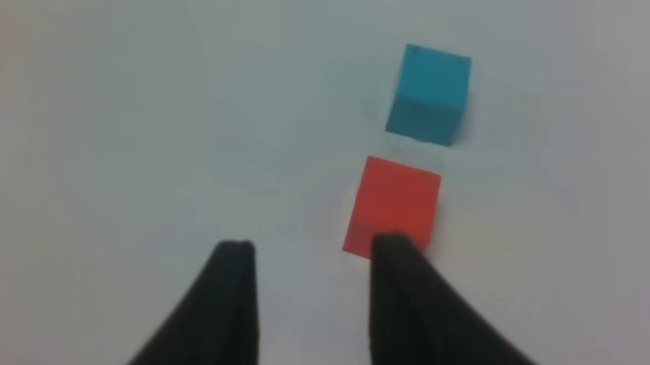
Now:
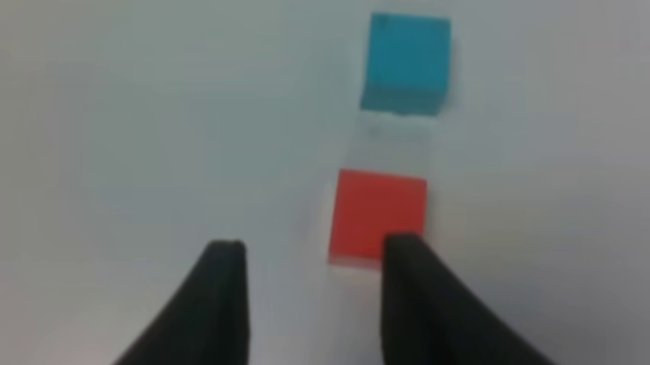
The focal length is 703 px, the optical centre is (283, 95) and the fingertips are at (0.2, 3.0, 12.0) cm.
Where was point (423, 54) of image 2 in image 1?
[447, 81]
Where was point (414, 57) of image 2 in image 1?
[439, 82]
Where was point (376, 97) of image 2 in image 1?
[401, 118]
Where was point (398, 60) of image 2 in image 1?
[425, 82]
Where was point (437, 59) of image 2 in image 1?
[458, 86]
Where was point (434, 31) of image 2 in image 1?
[457, 65]
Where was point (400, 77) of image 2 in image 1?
[425, 96]
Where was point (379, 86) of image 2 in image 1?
[407, 101]
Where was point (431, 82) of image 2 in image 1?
[453, 102]
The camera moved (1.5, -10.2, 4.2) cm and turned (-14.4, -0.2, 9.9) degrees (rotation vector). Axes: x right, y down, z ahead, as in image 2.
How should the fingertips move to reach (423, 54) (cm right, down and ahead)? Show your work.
In image 1: (447, 81)
Lens distortion: small
Corrected for the turn = (447, 81) rotated by (14.4, 0.2, -9.9) degrees = (436, -130)
Disparity in y = -130 − 54 = -184 px
Pixels from centre = -130 − 95 = -225 px
Depth = (focal length × move down − pixels from centre × move ahead) / disparity = (703 × (-10.2) − (-225) × 4.2) / (-184) = (-7170.6 − (-945)) / (-184) = -6225.6 / (-184) = 33.8 cm
Right of the camera = (x − centre x) × depth / focal length = (423 − 283) × 33.8 / 703 = 6.7 cm
Down from the camera = (y − centre y) × depth / focal length = (54 − 95) × 33.8 / 703 = -2.0 cm
Offset = (right, down, depth) − fingertips = (6.7, -2.0, 33.8) − (0.2, 3.0, 12.0) = (6.5, -5.0, 21.8) cm
Would the fingertips close on that exact spot? no
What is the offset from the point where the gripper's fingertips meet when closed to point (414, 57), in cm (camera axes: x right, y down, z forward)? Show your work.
In image 1: (439, 82)
Lens distortion: small
Corrected for the turn = (439, 82) rotated by (14.4, 0.2, -9.9) degrees = (428, -127)
Disparity in y = -127 − 57 = -184 px
Pixels from centre = -127 − 95 = -222 px
Depth = (focal length × move down − pixels from centre × move ahead) / disparity = (703 × (-10.2) − (-222) × 4.2) / (-184) = (-7170.6 − (-932.4)) / (-184) = -6238.2 / (-184) = 33.9 cm
Right of the camera = (x − centre x) × depth / focal length = (414 − 283) × 33.9 / 703 = 6.3 cm
Down from the camera = (y − centre y) × depth / focal length = (57 − 95) × 33.9 / 703 = -1.8 cm
Offset = (right, down, depth) − fingertips = (6.3, -1.8, 33.9) − (0.2, 3.0, 12.0) = (6.1, -4.8, 21.9) cm
Would the fingertips close on that exact spot? no
